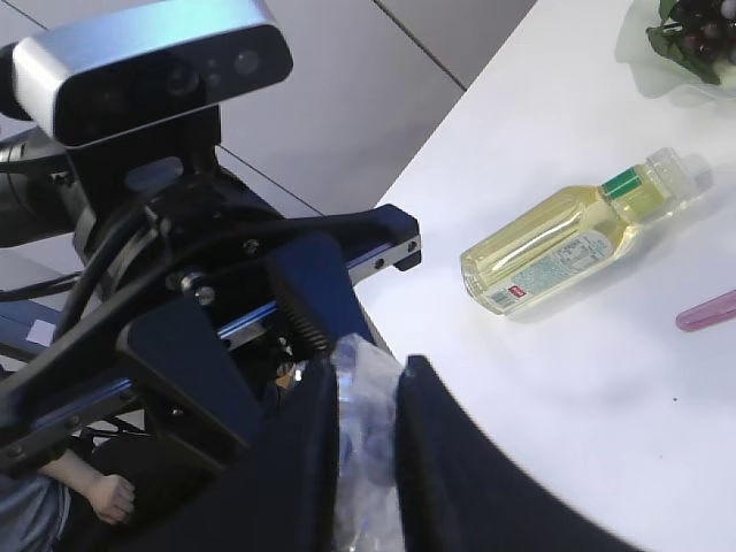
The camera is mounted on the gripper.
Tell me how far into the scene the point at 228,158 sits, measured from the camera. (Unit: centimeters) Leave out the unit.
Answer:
114.3
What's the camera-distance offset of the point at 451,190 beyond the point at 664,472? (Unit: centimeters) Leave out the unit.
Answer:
34.1
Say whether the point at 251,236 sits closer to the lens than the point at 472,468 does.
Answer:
No
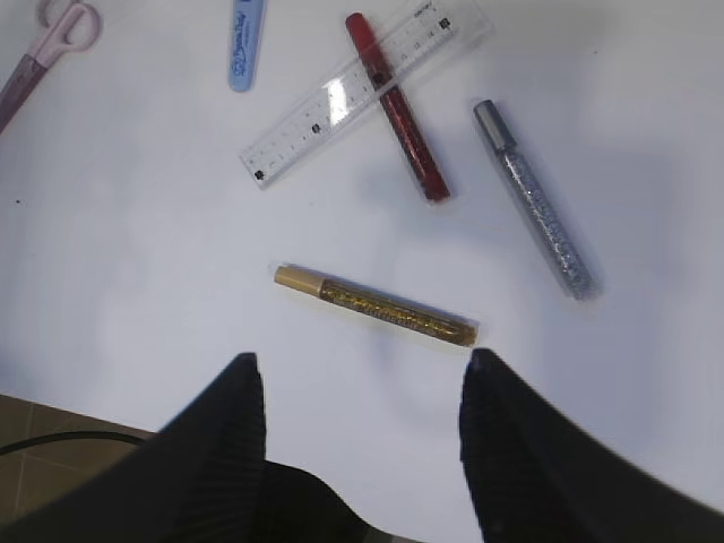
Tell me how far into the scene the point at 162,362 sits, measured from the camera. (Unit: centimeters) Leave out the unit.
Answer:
38.0
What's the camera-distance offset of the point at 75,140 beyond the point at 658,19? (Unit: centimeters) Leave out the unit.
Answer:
8.0
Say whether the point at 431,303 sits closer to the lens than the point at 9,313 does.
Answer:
Yes
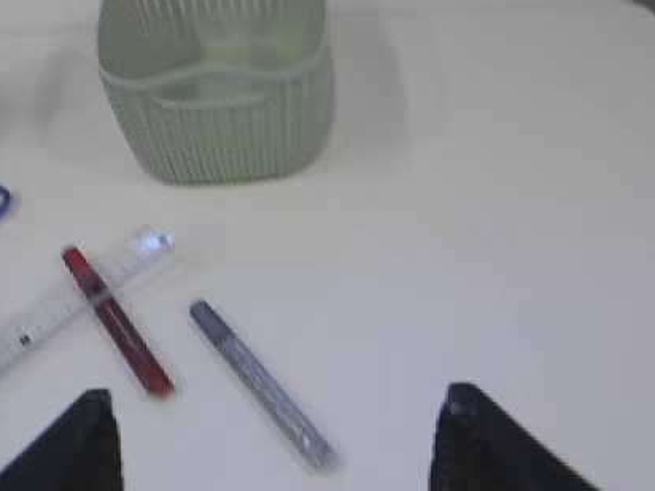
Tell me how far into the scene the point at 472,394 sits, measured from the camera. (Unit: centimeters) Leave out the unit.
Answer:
11.4
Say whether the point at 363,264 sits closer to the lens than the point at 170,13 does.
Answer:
Yes
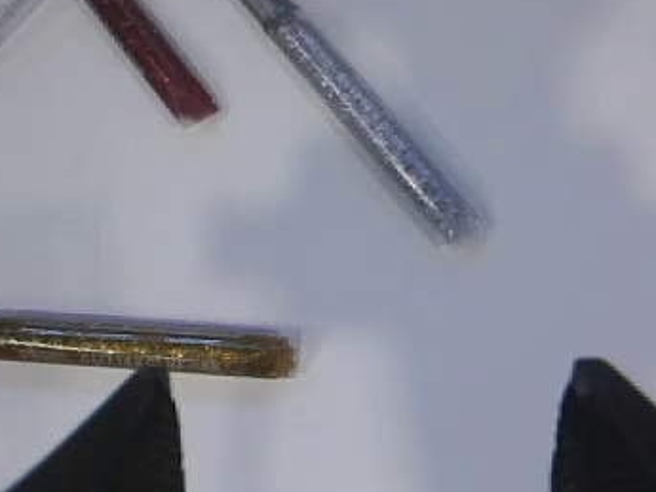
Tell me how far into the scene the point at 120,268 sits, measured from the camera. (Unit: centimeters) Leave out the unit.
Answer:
31.9
